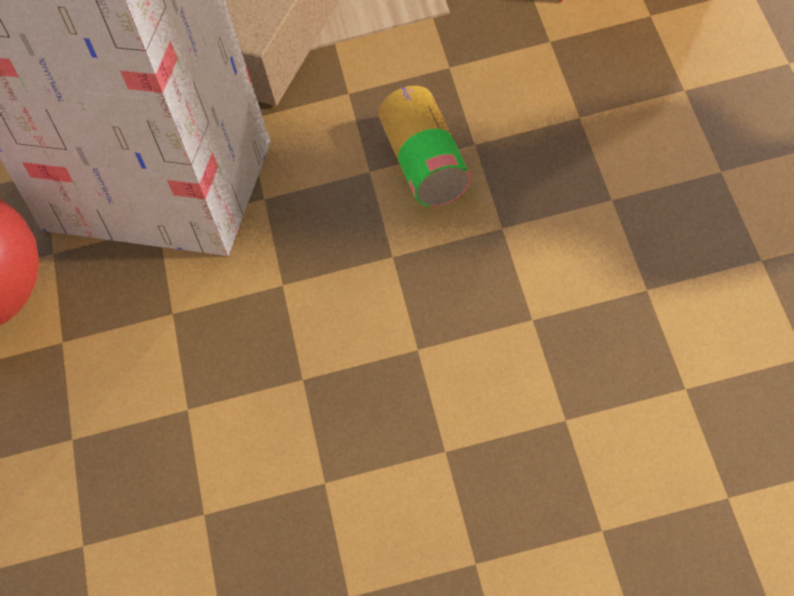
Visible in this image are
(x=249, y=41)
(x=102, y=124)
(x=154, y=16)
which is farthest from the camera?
(x=249, y=41)

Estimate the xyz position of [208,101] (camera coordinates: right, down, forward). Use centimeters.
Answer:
(-7.7, -8.0, 59.1)

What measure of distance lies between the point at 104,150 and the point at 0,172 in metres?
0.11

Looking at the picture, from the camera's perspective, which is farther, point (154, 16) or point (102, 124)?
point (102, 124)

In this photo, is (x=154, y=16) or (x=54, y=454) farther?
(x=54, y=454)

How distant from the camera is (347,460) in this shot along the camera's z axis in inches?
22.56

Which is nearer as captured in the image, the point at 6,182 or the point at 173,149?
the point at 173,149

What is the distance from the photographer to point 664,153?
636mm

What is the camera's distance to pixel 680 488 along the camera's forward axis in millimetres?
547

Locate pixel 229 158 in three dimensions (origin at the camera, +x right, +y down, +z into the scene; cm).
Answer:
(-7.2, -6.0, 62.2)

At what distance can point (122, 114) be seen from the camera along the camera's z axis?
0.56 metres

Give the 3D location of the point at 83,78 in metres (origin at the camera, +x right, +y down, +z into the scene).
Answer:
(-0.119, -0.083, 0.551)

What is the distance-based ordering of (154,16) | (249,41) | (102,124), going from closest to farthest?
1. (154,16)
2. (102,124)
3. (249,41)

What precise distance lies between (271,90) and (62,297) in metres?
0.14

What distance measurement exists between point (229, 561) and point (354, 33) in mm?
273

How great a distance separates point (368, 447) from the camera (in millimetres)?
575

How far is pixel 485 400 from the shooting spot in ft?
1.90

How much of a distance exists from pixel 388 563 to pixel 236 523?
0.207 feet

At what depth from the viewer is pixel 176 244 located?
638 millimetres

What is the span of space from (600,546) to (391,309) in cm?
13.7

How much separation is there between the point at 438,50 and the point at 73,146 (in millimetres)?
187

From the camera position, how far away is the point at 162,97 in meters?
0.55

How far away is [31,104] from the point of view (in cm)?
57.5
